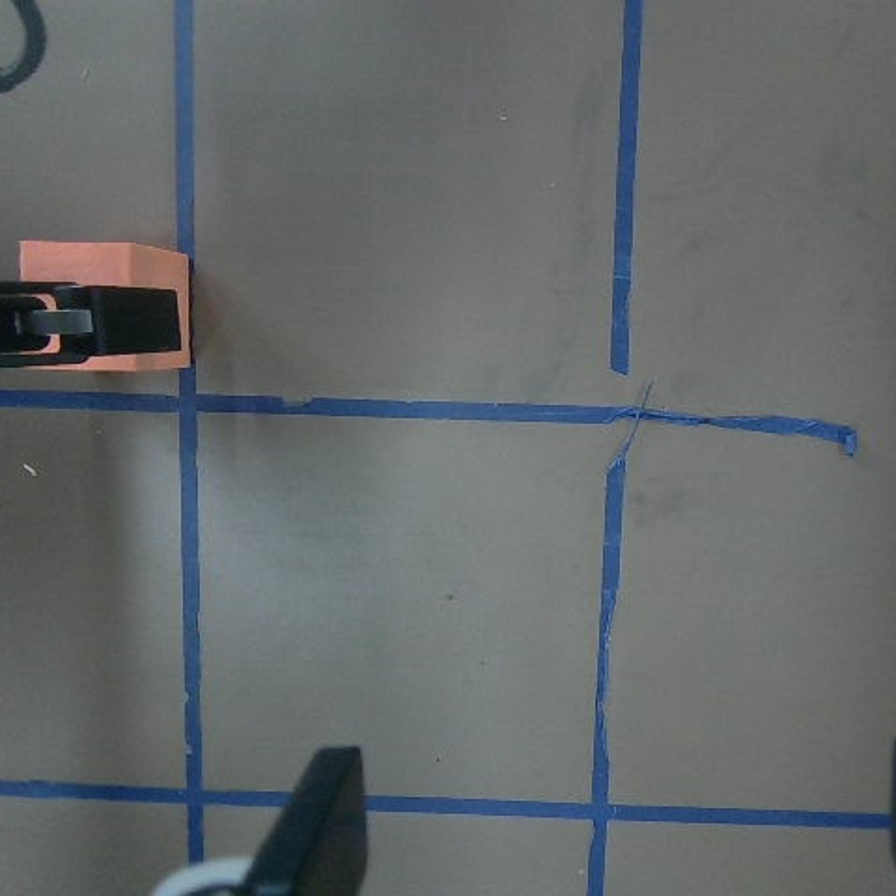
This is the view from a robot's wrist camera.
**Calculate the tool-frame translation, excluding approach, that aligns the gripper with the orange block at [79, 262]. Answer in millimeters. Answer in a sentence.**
The sideways and vertical offset from the gripper's axis to the orange block at [79, 262] is 251 millimeters left and 123 millimeters up.

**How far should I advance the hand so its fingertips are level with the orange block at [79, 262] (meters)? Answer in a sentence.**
Along the gripper's pointing direction, the orange block at [79, 262] lies ahead of the fingertips by 0.278 meters.

